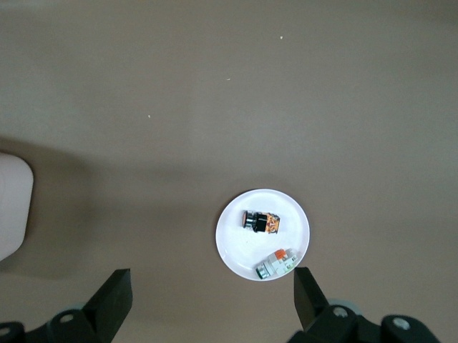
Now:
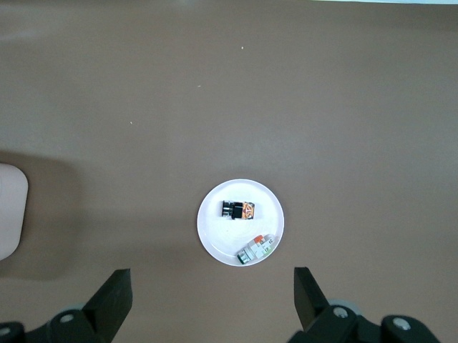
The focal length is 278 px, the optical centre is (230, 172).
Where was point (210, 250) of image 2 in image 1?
[227, 261]
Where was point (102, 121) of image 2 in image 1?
[116, 112]
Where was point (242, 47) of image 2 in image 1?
[281, 36]
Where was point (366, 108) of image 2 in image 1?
[412, 119]
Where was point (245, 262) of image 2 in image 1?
[263, 277]
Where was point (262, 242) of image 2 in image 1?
[284, 259]
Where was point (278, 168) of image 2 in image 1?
[308, 179]
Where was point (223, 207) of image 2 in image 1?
[246, 218]
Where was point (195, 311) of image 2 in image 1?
[207, 320]
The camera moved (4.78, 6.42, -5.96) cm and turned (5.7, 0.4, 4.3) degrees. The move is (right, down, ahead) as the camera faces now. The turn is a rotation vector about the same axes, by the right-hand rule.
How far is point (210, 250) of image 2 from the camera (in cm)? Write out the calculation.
Match in image 1: (227, 261)
Lens distortion: small
Without the rotation = (227, 261) rotated by (-5.7, -0.4, -4.3) degrees = (233, 293)
Shift in y = 293 - 250 = 43 px
Pixels from centre = 293 - 172 = 121 px
Depth = (focal length · move down - pixels from centre · move ahead) / shift = (278 · 6.42 - 121 · (-5.96)) / 43 = (1784.76 - (-721.16)) / 43 = 2505.92 / 43 = 58.3 cm
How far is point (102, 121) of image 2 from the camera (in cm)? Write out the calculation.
Match in image 1: (116, 112)
Lens distortion: small
Without the rotation = (116, 112) rotated by (-5.7, -0.4, -4.3) degrees = (112, 149)
Shift in y = 149 - 121 = 28 px
Pixels from centre = 149 - 172 = -23 px
Depth = (focal length · move down - pixels from centre · move ahead) / shift = (278 · 6.42 - (-23) · (-5.96)) / 28 = (1784.76 - 137.08) / 28 = 1647.68 / 28 = 58.8 cm
